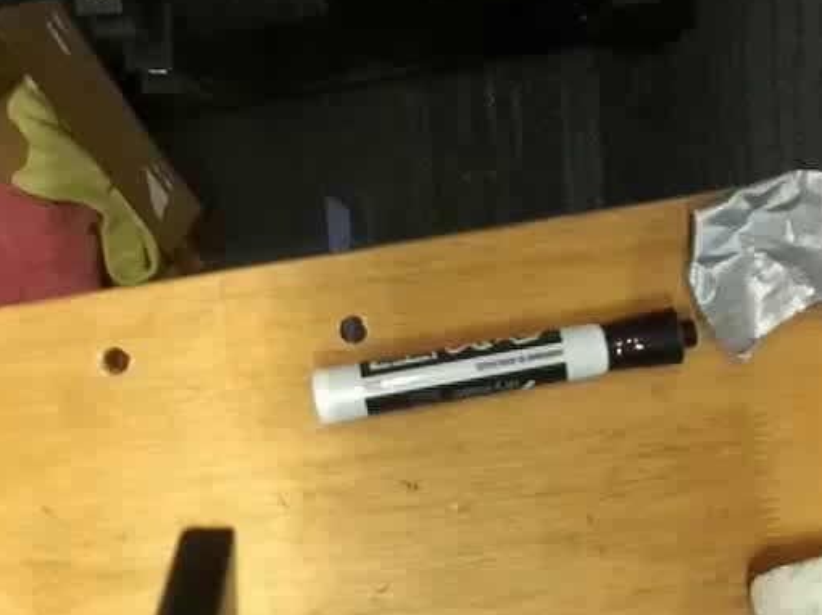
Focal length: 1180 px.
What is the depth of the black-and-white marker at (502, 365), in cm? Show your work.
True size ~ 12.0 cm
Edge pixels: (313, 398), (696, 333)
Apparent size = sqrt((696 - 313)**2 + (398 - 333)**2) = 388 px
Depth = focal length * true size / apparent size = 1180 * 12.0 / 388 = 36.5 cm
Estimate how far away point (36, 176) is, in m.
1.204
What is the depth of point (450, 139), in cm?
120.1
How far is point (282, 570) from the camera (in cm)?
39.9
